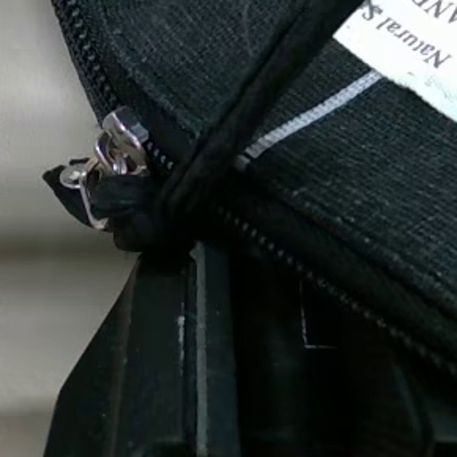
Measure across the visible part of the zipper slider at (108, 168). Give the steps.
Real size ≈ 1.3 cm
Edges: (82, 202), (143, 126)
Size in the image = √((143 - 82)² + (202 - 126)²) = 97 px
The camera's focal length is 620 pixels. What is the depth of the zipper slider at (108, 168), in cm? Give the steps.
Depth = focal length × real size / size in the image = 620 × 1.3 / 97 = 8.3 cm
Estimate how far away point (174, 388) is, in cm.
6.1
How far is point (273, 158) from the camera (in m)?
0.074
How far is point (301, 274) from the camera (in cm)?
7.3
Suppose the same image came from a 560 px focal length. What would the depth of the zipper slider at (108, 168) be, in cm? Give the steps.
Depth = focal length × real size / size in the image = 560 × 1.3 / 97 = 7.5 cm
